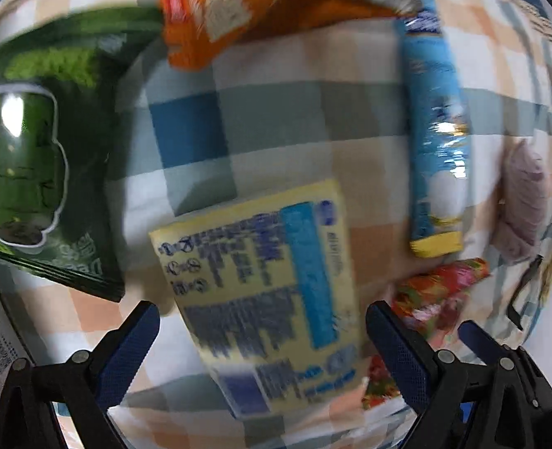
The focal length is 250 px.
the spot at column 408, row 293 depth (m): 0.131
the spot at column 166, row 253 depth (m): 0.095
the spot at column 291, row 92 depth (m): 0.105
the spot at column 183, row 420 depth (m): 0.129
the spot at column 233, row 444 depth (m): 0.143
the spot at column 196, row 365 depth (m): 0.122
